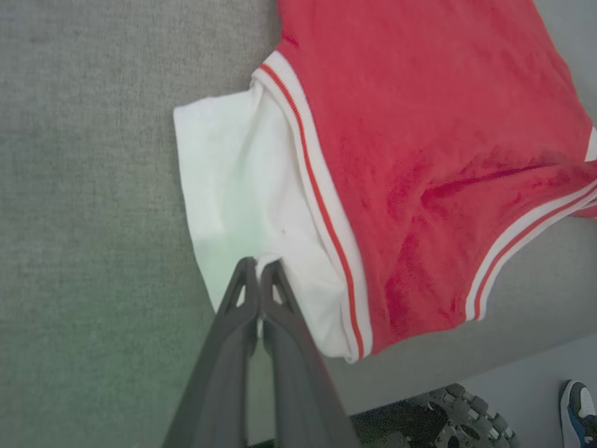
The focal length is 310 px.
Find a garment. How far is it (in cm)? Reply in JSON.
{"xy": [442, 151], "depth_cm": 18.5}
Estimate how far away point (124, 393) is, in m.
0.128
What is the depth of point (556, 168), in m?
0.209
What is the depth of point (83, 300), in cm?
12.2
